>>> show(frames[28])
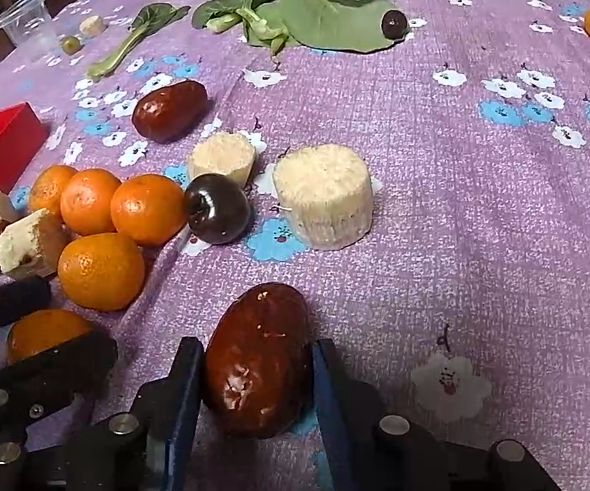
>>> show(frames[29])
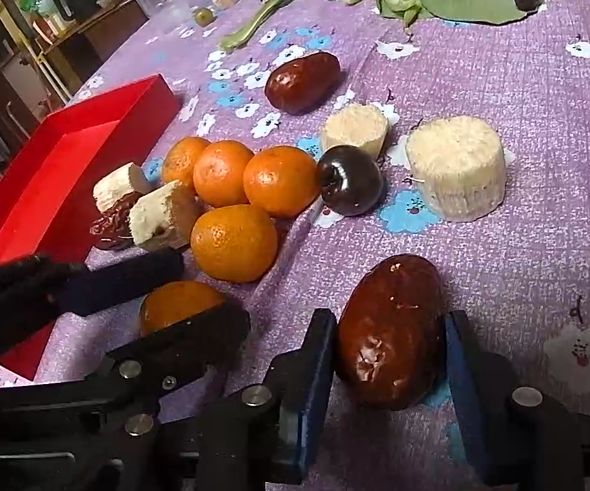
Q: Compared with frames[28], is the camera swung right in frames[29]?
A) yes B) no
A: B
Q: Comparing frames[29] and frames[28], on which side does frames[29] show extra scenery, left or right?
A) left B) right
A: A
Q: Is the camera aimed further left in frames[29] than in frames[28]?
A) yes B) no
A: A
